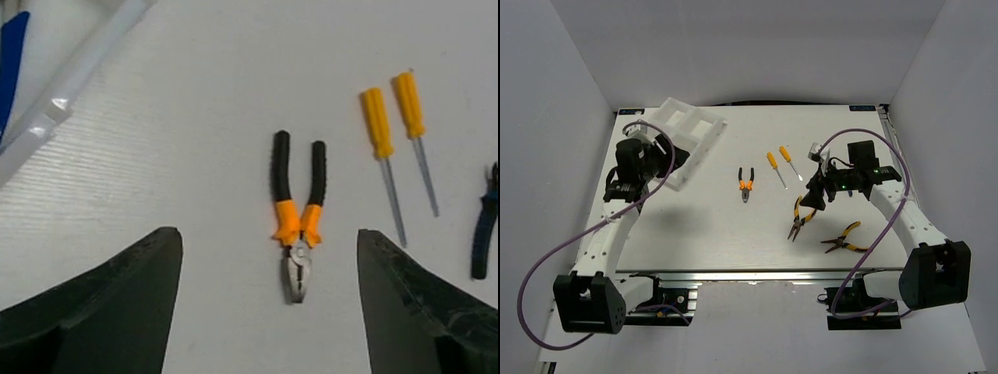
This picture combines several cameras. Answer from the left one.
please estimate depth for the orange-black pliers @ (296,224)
Estimated at 41.5 cm.
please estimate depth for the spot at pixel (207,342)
Estimated at 37.5 cm.
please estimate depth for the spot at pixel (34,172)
Estimated at 32.3 cm.
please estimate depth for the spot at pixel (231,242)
Estimated at 39.6 cm.
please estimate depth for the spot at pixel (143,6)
Estimated at 29.2 cm.
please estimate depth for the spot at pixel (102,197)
Estimated at 34.5 cm.
